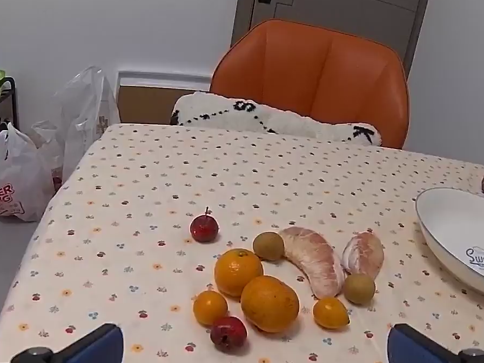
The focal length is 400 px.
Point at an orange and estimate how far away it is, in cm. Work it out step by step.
Location: (268, 303)
Opposite edges: (245, 285), (292, 322)
Apparent span = sqrt((292 - 245)^2 + (322 - 285)^2) = 60 px
True span: about 4.3 cm
Depth = focal length * true span / apparent span = 400 * 4.3 / 60 = 28.7 cm
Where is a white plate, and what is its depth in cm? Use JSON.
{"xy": [478, 240], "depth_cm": 45.9}
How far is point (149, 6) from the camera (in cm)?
148.9
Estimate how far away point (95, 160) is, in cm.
47.4
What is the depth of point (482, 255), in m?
0.432
